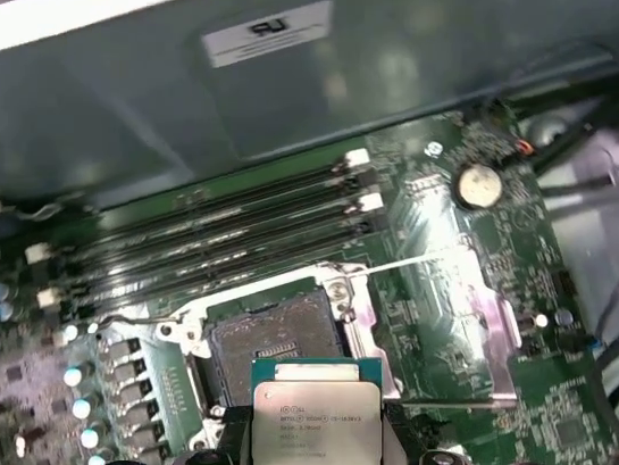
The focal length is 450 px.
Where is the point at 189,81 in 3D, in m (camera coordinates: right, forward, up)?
(-0.031, 0.117, 0.039)

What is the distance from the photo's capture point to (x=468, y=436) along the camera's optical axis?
0.210 meters

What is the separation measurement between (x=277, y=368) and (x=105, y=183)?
10.5cm

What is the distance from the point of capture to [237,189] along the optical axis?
212 millimetres

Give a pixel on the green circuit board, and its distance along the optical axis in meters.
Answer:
(429,231), 0.217 meters

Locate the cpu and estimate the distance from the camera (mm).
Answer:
(318, 436), 147 mm

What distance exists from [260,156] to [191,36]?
0.112 m

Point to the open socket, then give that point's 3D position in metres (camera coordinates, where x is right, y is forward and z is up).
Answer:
(275, 340), at (-0.016, 0.206, -0.050)

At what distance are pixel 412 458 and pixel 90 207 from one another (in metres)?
0.176

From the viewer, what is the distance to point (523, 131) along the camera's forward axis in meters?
0.242

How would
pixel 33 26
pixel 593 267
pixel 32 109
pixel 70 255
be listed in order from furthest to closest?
1. pixel 593 267
2. pixel 70 255
3. pixel 32 109
4. pixel 33 26

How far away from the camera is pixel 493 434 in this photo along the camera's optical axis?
0.211m

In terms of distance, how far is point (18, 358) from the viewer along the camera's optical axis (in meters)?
0.203

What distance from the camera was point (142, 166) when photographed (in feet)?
0.579

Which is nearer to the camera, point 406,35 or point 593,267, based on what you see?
point 406,35

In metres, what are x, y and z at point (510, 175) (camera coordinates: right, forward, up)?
(0.097, 0.222, 0.027)

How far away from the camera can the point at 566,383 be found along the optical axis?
214 millimetres

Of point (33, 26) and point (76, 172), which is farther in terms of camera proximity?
point (76, 172)

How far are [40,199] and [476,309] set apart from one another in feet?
0.648

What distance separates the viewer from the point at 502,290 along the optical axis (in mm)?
216
